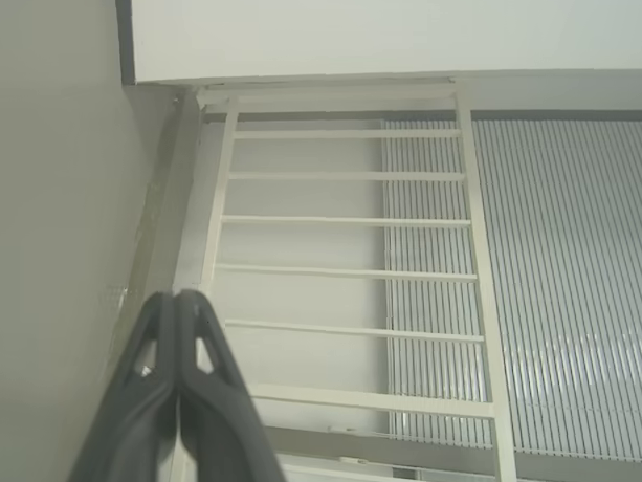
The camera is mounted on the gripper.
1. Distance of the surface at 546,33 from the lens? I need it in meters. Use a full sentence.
From the viewpoint of this photo, the surface at 546,33 is 1.250 m away.
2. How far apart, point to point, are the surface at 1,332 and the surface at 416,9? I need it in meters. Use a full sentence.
The actual distance between the surface at 1,332 and the surface at 416,9 is close to 1.115 m.
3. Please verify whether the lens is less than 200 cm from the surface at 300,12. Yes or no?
yes
